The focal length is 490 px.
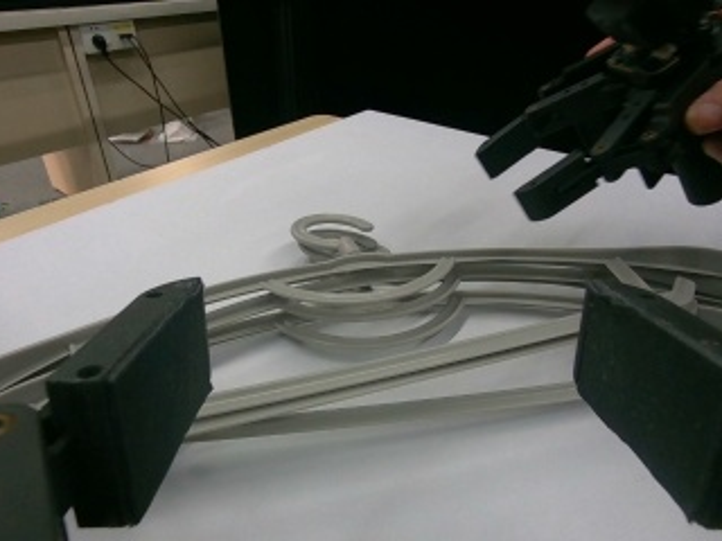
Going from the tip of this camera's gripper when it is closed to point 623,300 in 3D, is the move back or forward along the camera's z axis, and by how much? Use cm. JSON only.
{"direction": "back", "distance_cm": 2.8}

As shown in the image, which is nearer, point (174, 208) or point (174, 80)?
point (174, 208)

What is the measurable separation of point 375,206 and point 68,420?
0.41 meters

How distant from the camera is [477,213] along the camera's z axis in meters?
0.46

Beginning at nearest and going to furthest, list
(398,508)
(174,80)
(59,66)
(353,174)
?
(398,508) < (353,174) < (59,66) < (174,80)

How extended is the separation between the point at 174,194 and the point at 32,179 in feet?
7.06

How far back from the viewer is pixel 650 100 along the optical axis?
0.850 ft

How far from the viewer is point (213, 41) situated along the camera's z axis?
1733mm

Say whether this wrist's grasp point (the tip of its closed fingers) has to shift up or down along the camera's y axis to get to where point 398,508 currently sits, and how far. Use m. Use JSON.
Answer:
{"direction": "down", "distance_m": 0.096}

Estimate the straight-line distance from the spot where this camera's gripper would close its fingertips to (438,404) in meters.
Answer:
0.15

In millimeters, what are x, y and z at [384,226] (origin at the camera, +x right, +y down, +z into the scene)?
(20, -39, 431)

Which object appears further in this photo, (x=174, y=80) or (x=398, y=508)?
(x=174, y=80)

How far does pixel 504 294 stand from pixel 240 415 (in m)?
0.19

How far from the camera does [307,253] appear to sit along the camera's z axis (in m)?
0.37

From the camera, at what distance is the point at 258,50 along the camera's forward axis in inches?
57.06

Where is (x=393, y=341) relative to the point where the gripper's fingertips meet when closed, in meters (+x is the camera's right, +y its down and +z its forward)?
(0.012, 0.035, 0.178)

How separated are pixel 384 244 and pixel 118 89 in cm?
156.1

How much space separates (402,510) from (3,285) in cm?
32.0

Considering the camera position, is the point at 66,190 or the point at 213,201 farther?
the point at 66,190

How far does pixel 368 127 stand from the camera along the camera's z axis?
66.7 centimetres

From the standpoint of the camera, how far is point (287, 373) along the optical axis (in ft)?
0.91

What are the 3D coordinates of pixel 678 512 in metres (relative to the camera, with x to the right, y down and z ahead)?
(0.138, 0.106, 0.215)

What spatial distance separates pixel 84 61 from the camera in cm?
149.0

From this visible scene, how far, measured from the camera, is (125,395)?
66 millimetres

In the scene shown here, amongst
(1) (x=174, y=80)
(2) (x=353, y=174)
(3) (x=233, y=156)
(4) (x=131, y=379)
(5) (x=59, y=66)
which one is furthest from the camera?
(1) (x=174, y=80)

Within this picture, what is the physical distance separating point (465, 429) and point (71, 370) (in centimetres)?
21.7

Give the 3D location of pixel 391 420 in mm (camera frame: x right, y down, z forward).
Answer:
(15, 73, 238)
